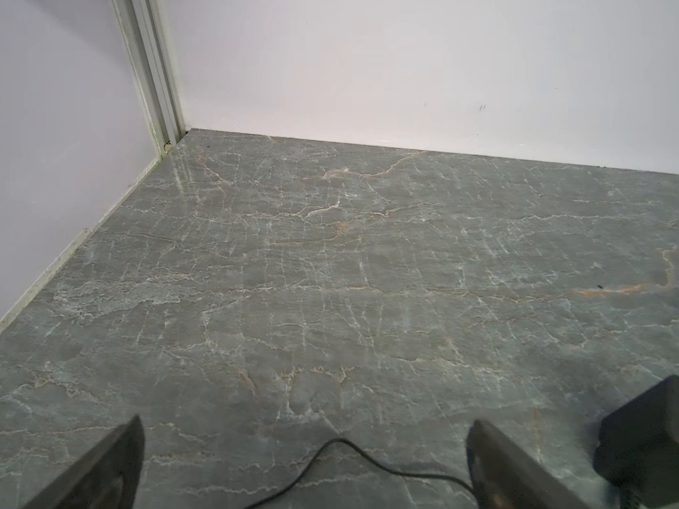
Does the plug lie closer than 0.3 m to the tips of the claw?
yes
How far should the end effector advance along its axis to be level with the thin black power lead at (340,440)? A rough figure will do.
0.05 m
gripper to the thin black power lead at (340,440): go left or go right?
right
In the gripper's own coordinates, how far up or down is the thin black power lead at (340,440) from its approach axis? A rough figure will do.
down 0.07 m
